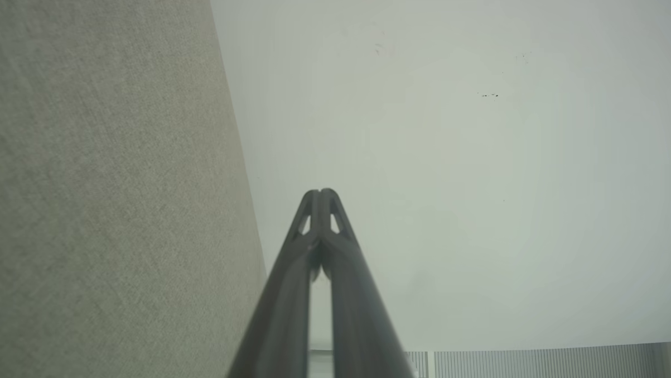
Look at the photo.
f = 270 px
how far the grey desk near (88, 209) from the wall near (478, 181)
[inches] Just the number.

31

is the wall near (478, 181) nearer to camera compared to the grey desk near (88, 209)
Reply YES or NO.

NO

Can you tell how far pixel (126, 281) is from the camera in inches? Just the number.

7

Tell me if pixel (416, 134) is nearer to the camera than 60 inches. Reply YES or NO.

YES

